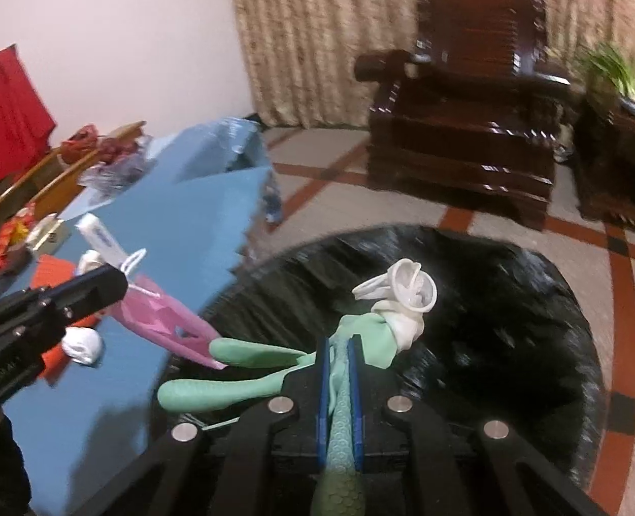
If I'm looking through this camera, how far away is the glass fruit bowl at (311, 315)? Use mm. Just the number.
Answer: No glass fruit bowl in this image.
Point to a green rubber glove, then give the depth in mm.
Answer: (257, 385), 119 mm
